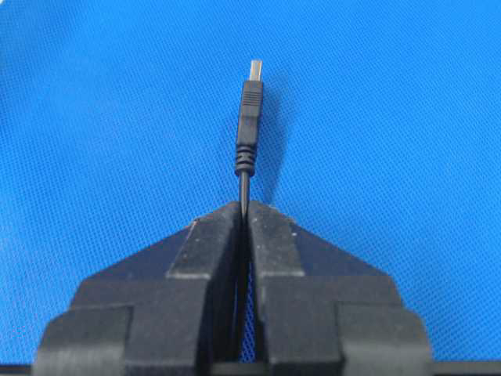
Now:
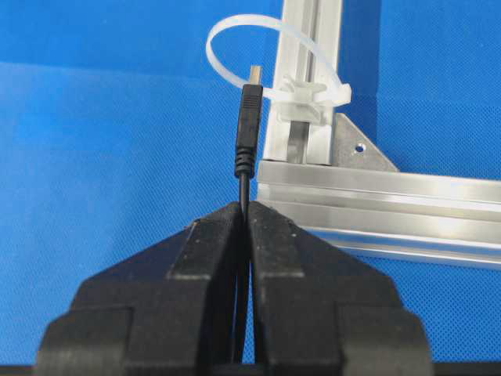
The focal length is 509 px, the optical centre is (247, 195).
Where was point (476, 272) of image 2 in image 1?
out of view
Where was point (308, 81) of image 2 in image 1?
out of view
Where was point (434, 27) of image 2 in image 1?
out of view
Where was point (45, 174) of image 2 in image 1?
out of view
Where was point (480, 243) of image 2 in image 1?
out of view
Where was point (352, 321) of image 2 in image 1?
on the gripper
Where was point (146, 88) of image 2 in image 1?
out of view
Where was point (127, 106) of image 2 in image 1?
out of view
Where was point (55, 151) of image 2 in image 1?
out of view
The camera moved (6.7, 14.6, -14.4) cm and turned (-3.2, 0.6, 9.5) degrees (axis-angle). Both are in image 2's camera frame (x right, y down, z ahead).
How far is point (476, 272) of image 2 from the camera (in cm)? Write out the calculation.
In image 1: out of view, so can't triangulate
Depth: about 21.7 cm
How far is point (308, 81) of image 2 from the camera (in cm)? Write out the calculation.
In image 1: out of view, so can't triangulate
Depth: about 23.1 cm
